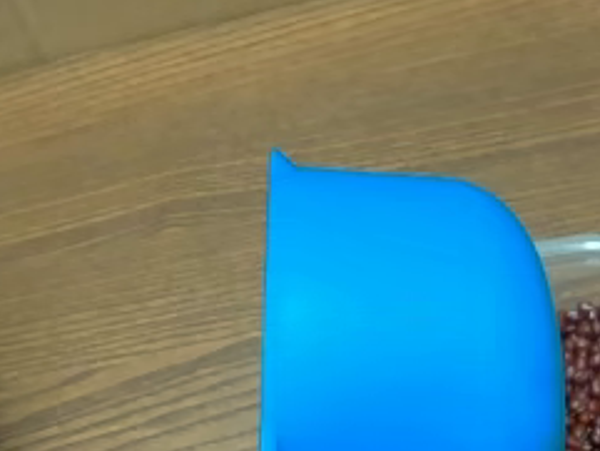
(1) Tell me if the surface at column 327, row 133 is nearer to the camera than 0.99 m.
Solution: yes
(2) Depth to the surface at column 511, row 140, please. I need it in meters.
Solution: 0.457 m
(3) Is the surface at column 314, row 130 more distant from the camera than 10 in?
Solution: yes
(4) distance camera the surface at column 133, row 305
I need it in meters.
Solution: 0.432 m
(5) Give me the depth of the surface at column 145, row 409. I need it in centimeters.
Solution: 39.4 cm
